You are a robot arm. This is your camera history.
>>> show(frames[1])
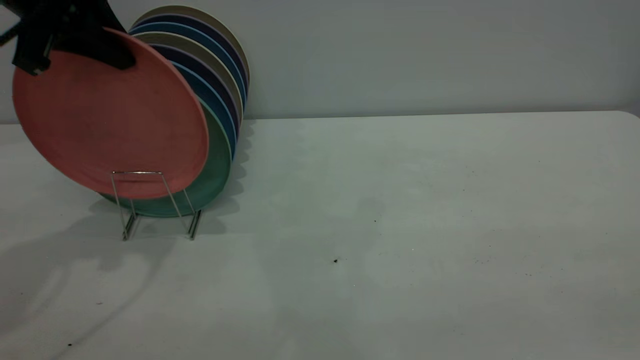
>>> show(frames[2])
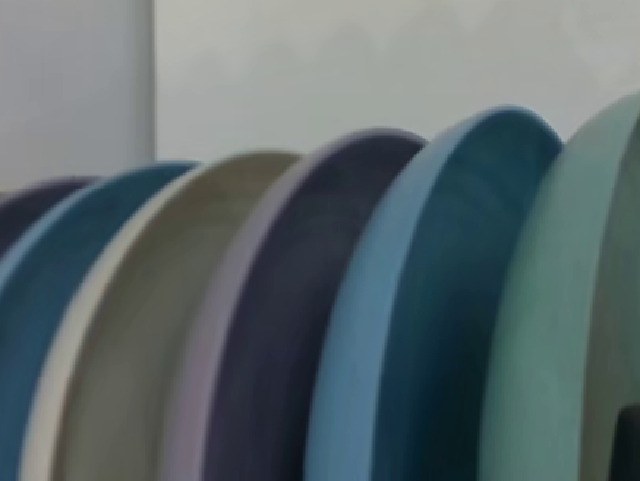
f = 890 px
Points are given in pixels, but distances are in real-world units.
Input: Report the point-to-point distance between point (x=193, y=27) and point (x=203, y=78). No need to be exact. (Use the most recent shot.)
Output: 27 mm
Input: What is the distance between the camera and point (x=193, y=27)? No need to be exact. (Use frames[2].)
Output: 444 mm
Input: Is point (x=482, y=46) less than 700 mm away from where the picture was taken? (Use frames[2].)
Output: yes
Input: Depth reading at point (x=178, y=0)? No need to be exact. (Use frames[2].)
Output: 451 mm
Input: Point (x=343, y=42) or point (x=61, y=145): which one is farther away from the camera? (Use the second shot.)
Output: point (x=61, y=145)
